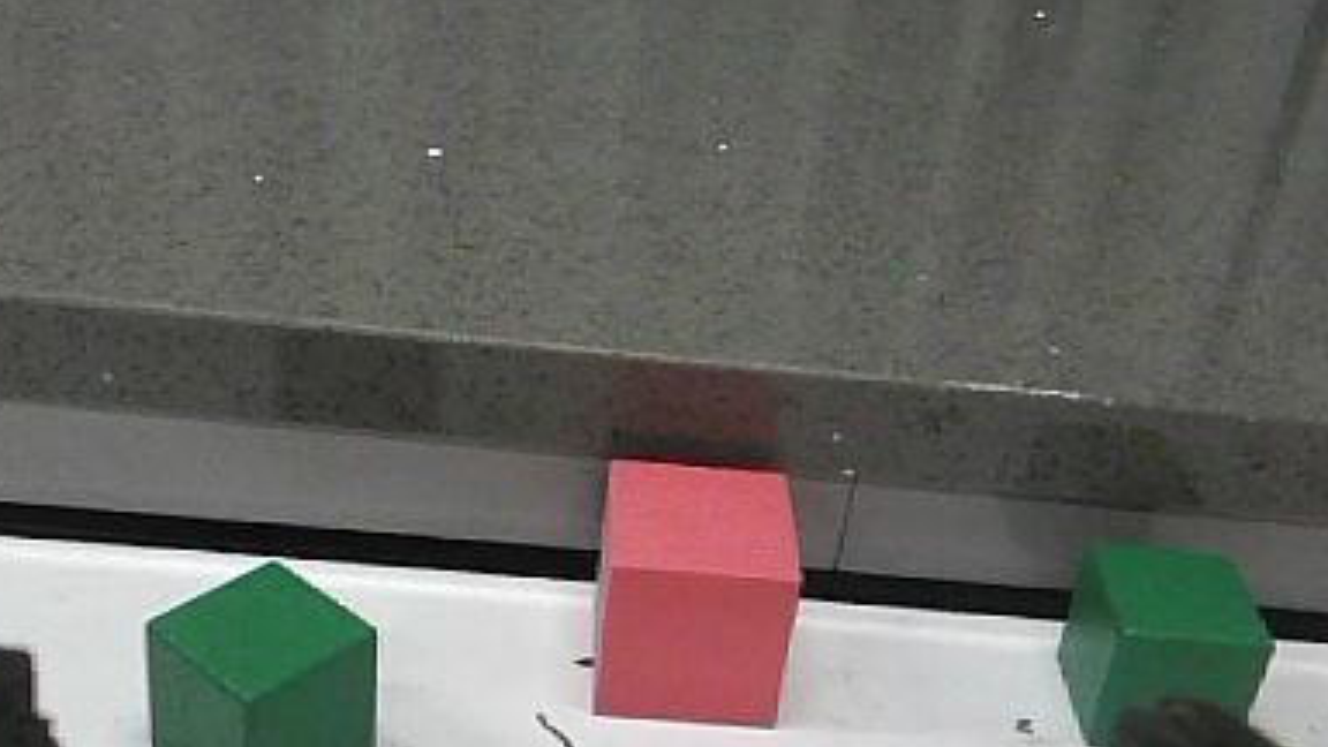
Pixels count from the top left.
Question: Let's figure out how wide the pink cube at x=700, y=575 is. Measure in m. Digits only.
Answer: 0.060

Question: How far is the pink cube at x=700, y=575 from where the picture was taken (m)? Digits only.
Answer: 0.512

